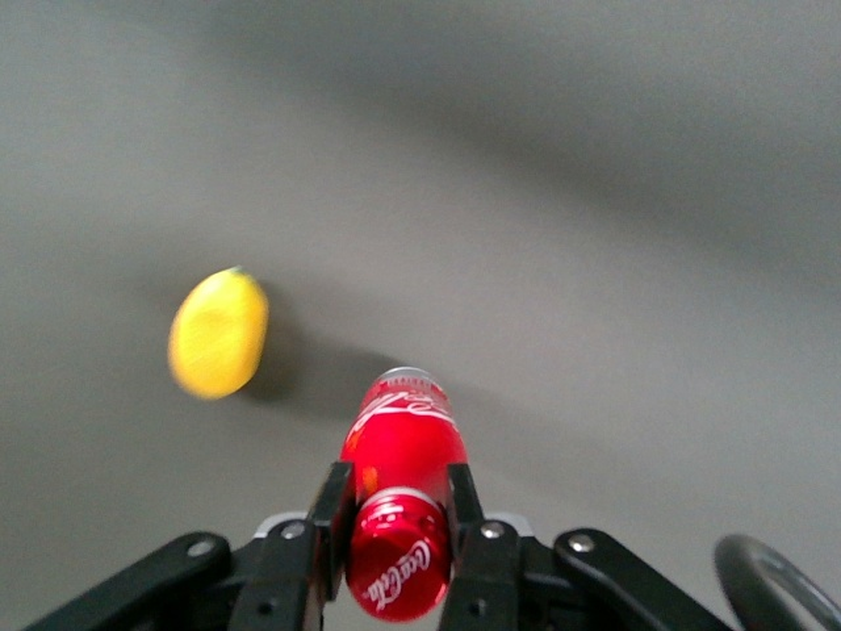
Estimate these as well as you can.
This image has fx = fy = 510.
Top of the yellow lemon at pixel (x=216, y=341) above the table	47 mm
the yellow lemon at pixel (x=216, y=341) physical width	55 mm
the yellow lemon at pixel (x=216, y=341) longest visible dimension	84 mm
